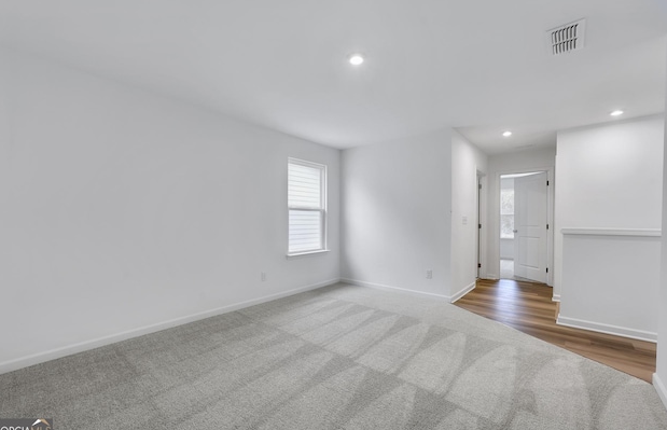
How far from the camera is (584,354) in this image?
8.52 ft

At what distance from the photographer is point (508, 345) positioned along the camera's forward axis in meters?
2.74

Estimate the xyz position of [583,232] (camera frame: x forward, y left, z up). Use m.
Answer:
(3.15, -2.75, -0.19)

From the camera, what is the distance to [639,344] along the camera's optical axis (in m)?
2.83

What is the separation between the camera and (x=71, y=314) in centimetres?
245

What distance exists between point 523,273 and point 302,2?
639 centimetres

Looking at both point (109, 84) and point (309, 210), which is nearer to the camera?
point (109, 84)

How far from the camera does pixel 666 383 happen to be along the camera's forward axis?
73.9 inches

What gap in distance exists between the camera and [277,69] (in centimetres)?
250

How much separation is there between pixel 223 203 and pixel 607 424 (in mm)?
3804

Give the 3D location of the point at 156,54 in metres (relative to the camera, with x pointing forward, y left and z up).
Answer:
(2.28, 1.42, 1.29)

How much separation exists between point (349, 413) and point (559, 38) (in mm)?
2895

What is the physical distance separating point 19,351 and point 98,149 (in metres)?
1.77

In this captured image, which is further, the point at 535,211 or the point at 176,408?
the point at 535,211

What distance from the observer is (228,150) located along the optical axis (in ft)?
11.9

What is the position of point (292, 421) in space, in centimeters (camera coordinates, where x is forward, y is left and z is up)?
(167, 24, -123)

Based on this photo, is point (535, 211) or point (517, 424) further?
point (535, 211)

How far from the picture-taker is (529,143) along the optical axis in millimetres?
4975

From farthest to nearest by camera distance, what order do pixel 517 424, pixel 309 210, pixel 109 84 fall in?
pixel 309 210, pixel 109 84, pixel 517 424

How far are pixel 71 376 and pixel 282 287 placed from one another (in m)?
2.51

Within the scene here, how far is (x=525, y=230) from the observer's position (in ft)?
19.2

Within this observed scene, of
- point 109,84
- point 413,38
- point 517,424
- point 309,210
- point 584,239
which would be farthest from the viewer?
point 309,210

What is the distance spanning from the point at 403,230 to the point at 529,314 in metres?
1.97
